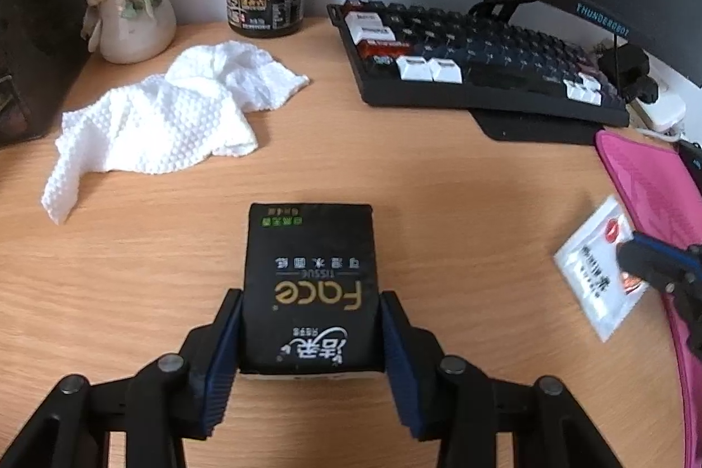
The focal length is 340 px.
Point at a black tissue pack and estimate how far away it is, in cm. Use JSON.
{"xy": [310, 269], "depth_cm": 11.2}
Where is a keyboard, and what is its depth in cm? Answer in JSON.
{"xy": [473, 63], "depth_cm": 21.2}
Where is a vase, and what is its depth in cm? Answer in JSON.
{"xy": [127, 1], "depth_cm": 19.3}
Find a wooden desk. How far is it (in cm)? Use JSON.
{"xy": [143, 303], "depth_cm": 13.1}
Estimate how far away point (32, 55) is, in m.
0.159
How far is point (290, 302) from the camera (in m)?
0.107
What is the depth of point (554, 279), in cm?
14.5
